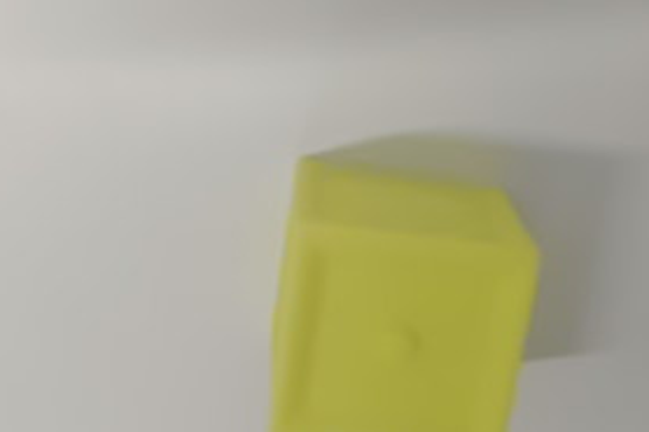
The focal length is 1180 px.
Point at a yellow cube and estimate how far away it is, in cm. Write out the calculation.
Location: (412, 272)
Edges: (277, 299), (524, 336)
Size in pixels = sqrt((524 - 277)^2 + (336 - 299)^2) = 250 px
Real size ≈ 5.5 cm
Distance from the camera = focal length * real size / size in pixels = 1180 * 5.5 / 250 = 26.0 cm
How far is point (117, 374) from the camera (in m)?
0.32
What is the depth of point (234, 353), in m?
0.32
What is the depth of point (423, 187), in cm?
29.6
